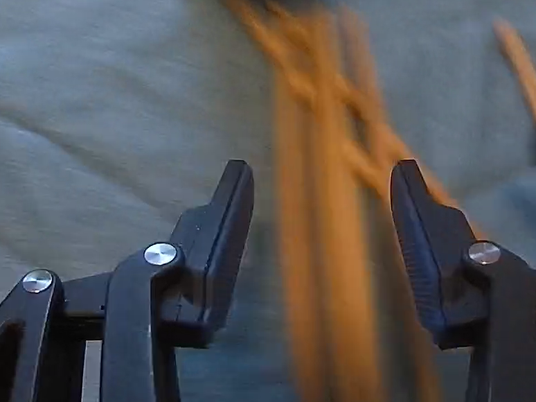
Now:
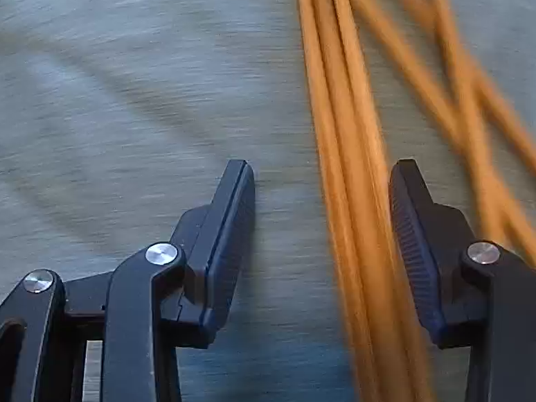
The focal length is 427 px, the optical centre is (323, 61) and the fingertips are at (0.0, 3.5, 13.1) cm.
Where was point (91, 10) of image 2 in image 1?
[40, 76]
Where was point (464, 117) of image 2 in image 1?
[374, 152]
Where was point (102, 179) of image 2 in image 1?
[60, 222]
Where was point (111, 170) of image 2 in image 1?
[67, 215]
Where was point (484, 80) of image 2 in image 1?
[384, 120]
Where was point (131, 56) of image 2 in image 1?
[75, 115]
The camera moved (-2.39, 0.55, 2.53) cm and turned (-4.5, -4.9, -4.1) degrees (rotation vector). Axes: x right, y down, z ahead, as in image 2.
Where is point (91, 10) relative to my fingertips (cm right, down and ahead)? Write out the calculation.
In image 1: (40, 76)
Lens distortion: too large to triangulate
Estimated depth ≈ 15.2 cm
Right of the camera ≈ -9.3 cm
Down from the camera ≈ -2.0 cm
Offset = (right, down, depth) − fingertips = (-9.3, -2.0, 15.2) − (0.0, 3.5, 13.1) = (-9.3, -5.5, 2.1) cm
Between the fingers? no
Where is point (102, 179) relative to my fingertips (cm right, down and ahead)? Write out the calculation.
In image 1: (60, 222)
Lens distortion: too large to triangulate
Estimated depth ≈ 12.0 cm
Right of the camera ≈ -7.1 cm
Down from the camera ≈ 3.8 cm
Offset = (right, down, depth) − fingertips = (-7.1, 3.8, 12.0) − (0.0, 3.5, 13.1) = (-7.1, 0.3, -1.1) cm
Between the fingers? no
